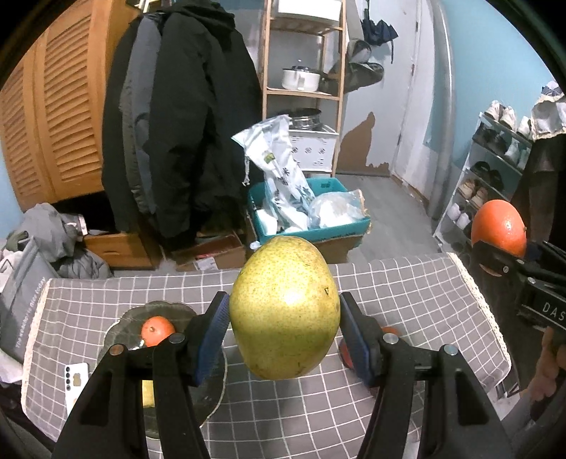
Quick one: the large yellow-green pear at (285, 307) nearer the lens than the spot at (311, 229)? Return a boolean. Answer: True
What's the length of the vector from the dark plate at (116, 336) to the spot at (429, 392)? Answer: ~0.441 m
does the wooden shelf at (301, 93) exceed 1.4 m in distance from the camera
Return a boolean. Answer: False
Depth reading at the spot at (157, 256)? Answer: ~0.862 m
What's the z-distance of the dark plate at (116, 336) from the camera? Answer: ~0.273 m
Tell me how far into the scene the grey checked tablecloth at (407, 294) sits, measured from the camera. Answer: ~0.431 m
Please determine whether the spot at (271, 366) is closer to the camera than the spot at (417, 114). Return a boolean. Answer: True
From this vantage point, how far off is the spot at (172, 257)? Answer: ~0.909 m
